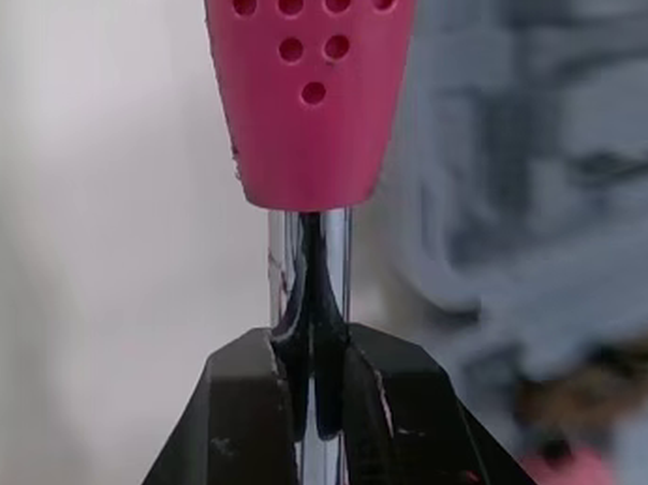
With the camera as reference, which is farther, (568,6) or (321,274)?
(568,6)

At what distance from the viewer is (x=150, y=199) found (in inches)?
5.16

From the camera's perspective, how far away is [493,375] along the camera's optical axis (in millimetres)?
168

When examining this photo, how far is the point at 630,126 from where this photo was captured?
16.2cm

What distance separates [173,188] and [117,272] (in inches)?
0.73

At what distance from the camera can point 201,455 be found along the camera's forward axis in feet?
0.219

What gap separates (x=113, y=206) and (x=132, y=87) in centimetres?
2.1

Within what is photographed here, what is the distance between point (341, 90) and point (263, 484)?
0.131 feet

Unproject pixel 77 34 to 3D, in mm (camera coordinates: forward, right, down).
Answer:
(118, -40, -34)

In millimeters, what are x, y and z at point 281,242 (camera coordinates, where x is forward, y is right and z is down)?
(90, -5, 0)

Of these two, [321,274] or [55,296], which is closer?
[321,274]

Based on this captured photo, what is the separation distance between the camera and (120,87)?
12.3cm

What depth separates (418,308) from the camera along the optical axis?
5.94 inches

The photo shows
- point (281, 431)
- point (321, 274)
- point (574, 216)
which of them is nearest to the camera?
point (281, 431)

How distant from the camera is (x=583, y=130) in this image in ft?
0.518

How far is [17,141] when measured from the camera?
0.118 m

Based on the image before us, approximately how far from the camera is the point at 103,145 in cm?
12.4

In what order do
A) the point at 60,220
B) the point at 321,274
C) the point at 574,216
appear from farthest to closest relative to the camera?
the point at 574,216 → the point at 60,220 → the point at 321,274

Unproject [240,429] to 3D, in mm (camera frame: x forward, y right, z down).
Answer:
(69, -8, 18)

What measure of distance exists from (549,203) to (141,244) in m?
0.085

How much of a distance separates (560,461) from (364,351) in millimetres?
122

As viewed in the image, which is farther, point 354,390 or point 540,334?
point 540,334

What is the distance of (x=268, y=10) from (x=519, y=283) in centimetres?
10.0
